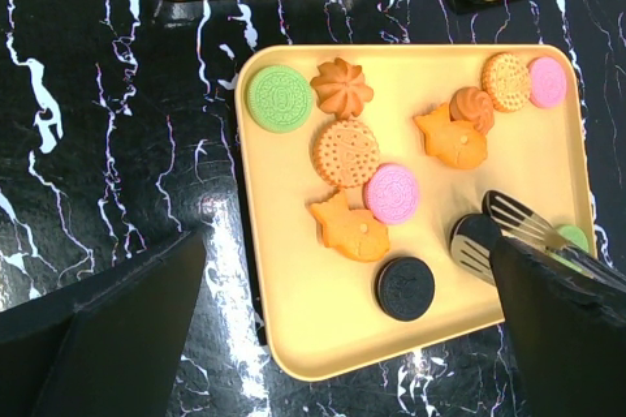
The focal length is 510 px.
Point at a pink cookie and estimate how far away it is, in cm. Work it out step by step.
Location: (392, 193)
Edges: (374, 175), (412, 214)
Size in pixels = √((412 − 374)² + (214 − 175)²) = 54 px
Physical size ≈ 4.1 cm
Depth = focal length × physical size / size in pixels = 510 × 4.1 / 54 = 38.7 cm
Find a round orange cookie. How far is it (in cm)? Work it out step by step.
Location: (345, 154)
Edges: (346, 120), (346, 186)
Size in pixels = 186 − 120 = 66 px
Physical size ≈ 4.6 cm
Depth = focal length × physical size / size in pixels = 510 × 4.6 / 66 = 35.5 cm
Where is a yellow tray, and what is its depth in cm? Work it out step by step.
Location: (328, 327)
Edges: (400, 46), (436, 342)
Size in pixels = √((436 − 400)² + (342 − 46)²) = 298 px
Physical size ≈ 22.2 cm
Depth = focal length × physical size / size in pixels = 510 × 22.2 / 298 = 38.0 cm
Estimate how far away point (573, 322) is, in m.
0.098
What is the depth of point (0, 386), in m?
0.063
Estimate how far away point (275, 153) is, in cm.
33.6
